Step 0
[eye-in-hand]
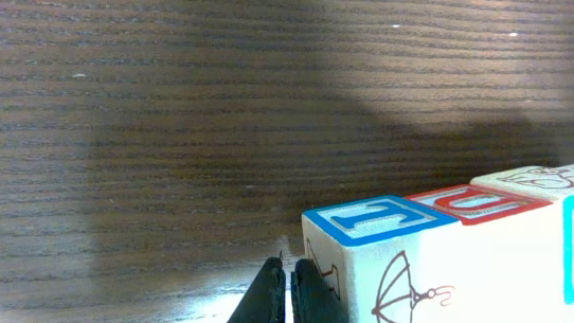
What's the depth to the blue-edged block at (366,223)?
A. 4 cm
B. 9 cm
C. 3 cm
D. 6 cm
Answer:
B. 9 cm
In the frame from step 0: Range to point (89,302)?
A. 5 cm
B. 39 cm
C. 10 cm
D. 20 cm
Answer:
C. 10 cm
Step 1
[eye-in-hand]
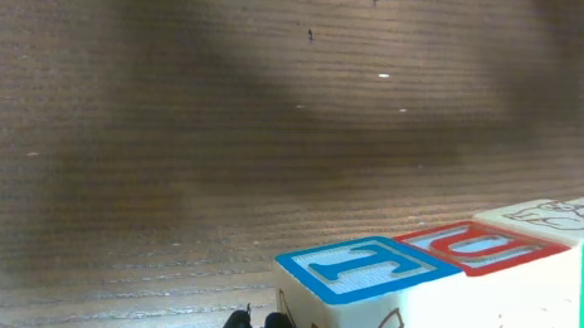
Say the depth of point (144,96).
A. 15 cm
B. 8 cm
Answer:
A. 15 cm
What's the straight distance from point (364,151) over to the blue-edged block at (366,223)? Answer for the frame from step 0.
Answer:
4 cm.
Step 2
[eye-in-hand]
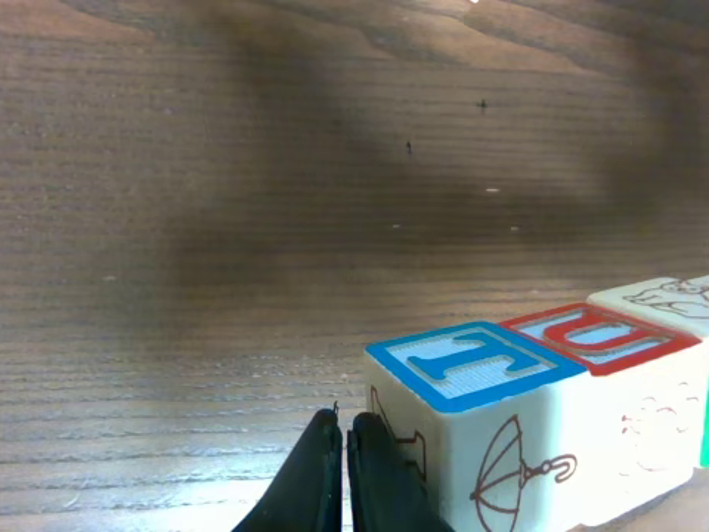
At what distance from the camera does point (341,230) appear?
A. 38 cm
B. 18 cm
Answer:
B. 18 cm
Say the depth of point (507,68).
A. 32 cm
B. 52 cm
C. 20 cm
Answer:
C. 20 cm
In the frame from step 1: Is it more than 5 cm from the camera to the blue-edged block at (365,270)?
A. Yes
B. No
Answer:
A. Yes
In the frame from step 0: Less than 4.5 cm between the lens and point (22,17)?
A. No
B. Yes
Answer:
A. No
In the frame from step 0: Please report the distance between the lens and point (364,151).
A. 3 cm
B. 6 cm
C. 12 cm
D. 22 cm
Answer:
C. 12 cm
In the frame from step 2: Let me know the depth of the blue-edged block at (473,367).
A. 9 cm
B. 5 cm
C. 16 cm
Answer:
A. 9 cm
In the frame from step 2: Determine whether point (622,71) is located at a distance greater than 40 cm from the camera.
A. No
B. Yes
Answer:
A. No
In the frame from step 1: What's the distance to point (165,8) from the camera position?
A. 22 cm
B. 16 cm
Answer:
B. 16 cm
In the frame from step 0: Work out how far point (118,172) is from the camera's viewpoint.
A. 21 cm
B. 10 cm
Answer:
B. 10 cm
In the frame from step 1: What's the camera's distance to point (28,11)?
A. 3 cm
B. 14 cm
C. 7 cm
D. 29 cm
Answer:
B. 14 cm
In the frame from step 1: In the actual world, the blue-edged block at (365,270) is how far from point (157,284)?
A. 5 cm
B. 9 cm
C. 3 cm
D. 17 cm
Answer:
B. 9 cm
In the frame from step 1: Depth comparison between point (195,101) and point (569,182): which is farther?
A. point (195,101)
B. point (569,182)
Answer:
B. point (569,182)
